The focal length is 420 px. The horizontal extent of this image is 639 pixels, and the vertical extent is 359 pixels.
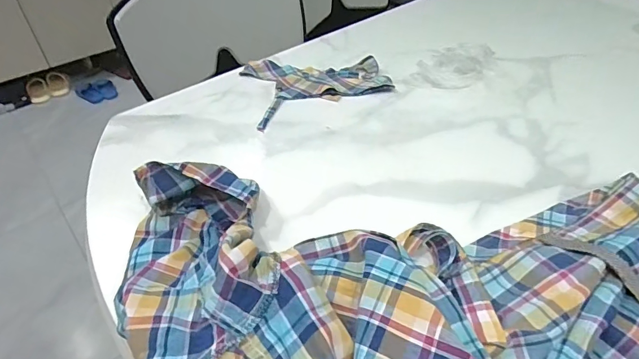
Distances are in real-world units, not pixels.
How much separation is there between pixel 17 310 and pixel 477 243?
137.9 centimetres

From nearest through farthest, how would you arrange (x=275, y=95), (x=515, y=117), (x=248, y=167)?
(x=248, y=167) < (x=515, y=117) < (x=275, y=95)

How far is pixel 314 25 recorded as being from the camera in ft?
3.865

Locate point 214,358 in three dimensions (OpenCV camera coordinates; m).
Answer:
(-0.075, 0.127, 0.296)

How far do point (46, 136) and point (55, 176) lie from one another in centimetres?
24.3

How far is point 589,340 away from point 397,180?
25.9cm

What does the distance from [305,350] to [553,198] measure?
0.355 meters

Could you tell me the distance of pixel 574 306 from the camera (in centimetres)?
36.2

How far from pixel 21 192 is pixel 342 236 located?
1.781 m

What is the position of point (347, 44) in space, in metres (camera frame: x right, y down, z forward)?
(0.057, -0.275, 0.848)

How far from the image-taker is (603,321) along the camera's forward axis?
35.6cm

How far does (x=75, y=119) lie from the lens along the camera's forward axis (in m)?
2.002

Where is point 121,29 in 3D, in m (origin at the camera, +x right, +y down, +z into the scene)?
(-0.385, -0.292, 0.809)

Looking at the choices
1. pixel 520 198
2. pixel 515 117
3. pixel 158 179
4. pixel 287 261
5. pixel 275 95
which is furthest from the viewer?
pixel 275 95

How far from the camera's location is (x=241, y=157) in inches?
22.54

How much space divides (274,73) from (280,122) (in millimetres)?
153

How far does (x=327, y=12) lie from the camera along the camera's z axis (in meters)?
1.188

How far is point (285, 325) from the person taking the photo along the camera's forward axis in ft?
1.060

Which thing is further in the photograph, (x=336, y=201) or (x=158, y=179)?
(x=336, y=201)

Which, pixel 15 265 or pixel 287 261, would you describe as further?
pixel 15 265

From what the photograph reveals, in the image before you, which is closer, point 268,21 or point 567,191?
point 567,191

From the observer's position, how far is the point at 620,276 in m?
0.391

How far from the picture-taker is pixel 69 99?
2.184 m
